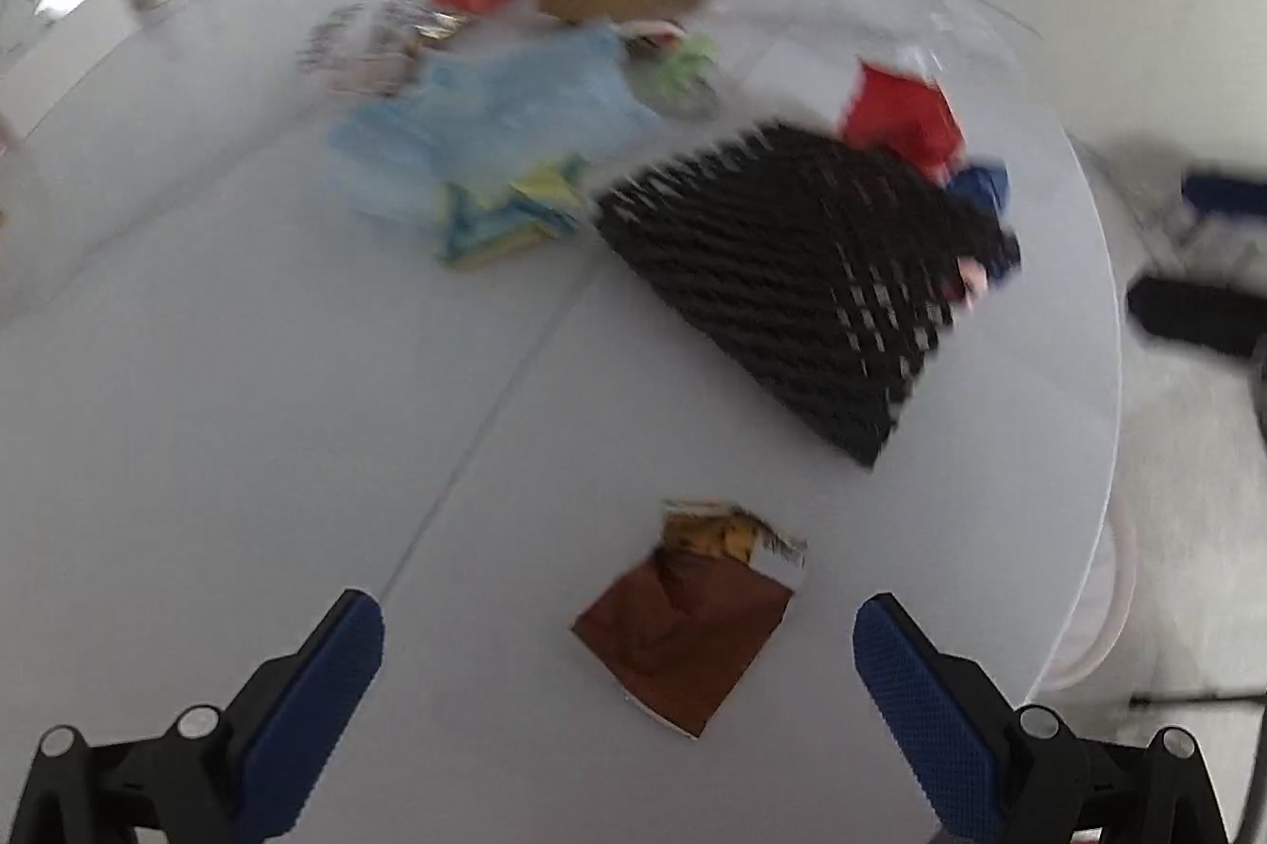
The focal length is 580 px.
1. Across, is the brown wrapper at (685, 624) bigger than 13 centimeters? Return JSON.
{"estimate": false}
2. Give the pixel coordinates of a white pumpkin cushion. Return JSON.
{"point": null}
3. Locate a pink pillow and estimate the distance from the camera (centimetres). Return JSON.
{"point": null, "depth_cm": null}
